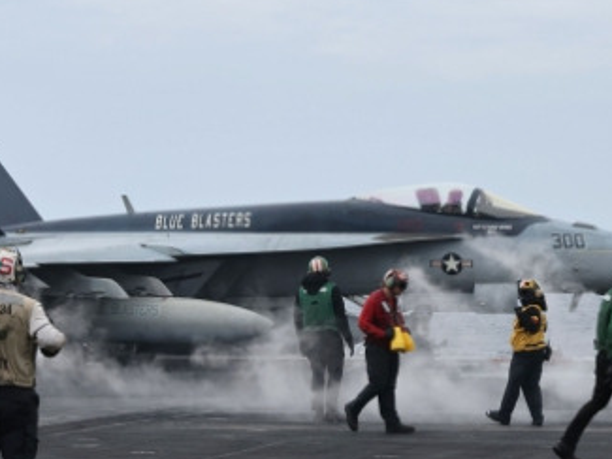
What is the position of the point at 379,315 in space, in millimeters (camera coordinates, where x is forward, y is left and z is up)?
(20289, -804, -938)

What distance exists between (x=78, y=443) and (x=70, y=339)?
13211mm

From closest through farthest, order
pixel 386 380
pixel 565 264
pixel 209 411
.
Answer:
pixel 386 380 → pixel 209 411 → pixel 565 264

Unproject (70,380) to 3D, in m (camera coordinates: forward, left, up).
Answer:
(31.71, 4.05, -2.61)

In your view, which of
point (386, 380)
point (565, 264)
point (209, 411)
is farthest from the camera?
point (565, 264)

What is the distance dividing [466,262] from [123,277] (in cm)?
623

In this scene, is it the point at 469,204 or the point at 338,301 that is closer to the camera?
the point at 338,301

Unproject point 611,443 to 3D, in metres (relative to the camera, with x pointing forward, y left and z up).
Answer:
(18.72, -3.07, -2.15)

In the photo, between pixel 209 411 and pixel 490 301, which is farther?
pixel 490 301

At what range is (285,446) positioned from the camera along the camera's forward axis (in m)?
18.7

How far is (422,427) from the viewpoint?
69.6 feet

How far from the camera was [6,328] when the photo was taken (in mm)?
11246

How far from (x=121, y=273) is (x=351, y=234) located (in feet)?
13.6

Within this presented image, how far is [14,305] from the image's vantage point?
11.3m

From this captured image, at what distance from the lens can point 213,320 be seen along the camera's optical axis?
97.4ft

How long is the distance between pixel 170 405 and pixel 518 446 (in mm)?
8313

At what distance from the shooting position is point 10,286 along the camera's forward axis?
1144cm

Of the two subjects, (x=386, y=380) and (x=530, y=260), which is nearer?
(x=386, y=380)

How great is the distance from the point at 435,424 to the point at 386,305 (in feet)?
6.97

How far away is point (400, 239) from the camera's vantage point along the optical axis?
3144 centimetres

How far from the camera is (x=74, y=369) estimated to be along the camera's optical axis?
107 feet

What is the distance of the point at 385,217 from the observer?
31.9 meters

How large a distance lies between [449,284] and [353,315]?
9.56 feet
